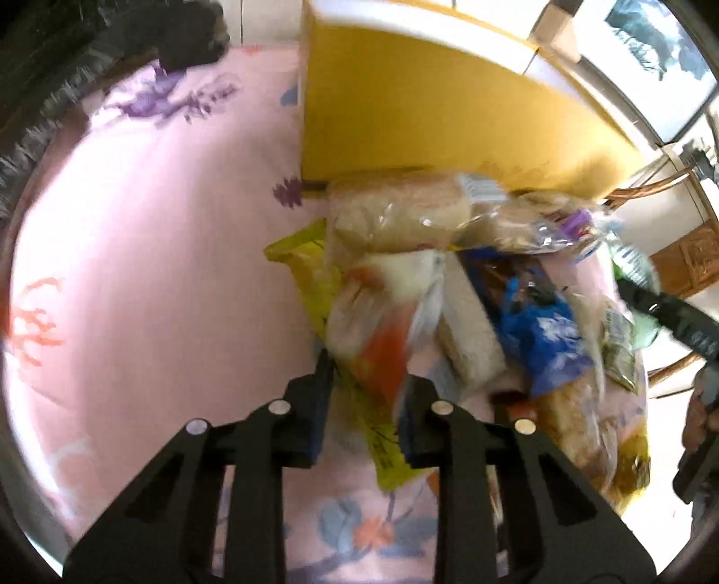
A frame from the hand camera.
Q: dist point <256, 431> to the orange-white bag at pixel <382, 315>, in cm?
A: 5.3cm
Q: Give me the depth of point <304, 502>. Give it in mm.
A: 109mm
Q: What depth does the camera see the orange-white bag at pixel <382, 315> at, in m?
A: 0.089m
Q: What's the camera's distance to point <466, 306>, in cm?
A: 14.4cm
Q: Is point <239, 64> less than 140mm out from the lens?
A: No
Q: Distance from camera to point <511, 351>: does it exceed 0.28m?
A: No
